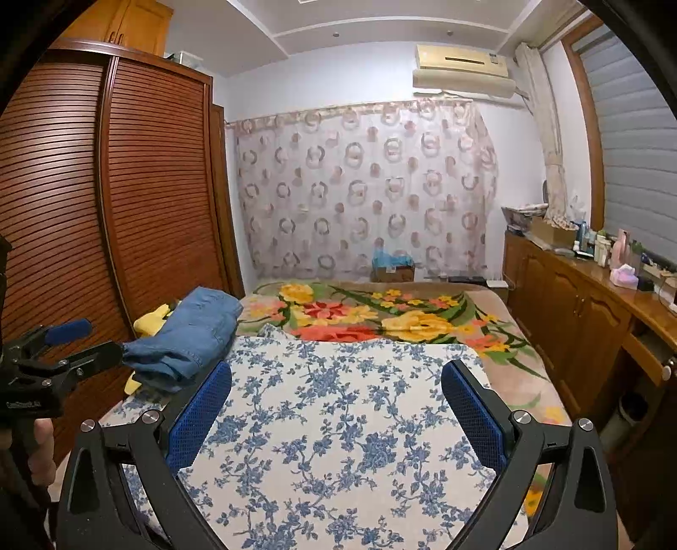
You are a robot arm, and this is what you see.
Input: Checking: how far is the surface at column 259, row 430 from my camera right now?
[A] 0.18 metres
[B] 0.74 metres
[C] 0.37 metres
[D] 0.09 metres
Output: C
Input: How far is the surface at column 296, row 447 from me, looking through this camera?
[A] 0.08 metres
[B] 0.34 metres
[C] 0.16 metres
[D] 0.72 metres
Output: B
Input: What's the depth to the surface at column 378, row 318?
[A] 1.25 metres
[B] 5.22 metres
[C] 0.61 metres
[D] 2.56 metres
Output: A
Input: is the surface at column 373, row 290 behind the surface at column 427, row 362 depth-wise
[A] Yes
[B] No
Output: A
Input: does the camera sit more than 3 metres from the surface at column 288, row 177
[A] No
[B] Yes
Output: A
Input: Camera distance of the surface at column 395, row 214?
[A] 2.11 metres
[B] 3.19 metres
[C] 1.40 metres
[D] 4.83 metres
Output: A
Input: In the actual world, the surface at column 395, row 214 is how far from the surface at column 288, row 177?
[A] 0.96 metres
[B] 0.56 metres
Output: A
